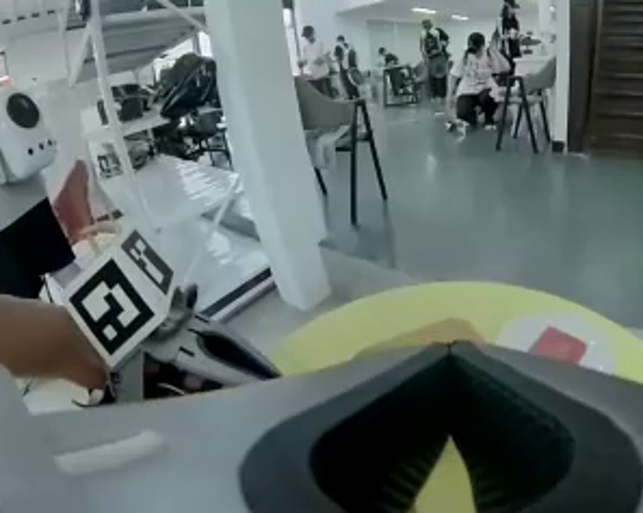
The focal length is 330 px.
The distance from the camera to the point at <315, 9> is 561.5 centimetres.
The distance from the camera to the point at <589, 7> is 123.5 centimetres.
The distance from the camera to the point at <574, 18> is 133.0 centimetres.
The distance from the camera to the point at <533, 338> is 37.5 centimetres.
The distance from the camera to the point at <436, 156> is 243.1 centimetres.
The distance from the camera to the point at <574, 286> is 93.9 centimetres.
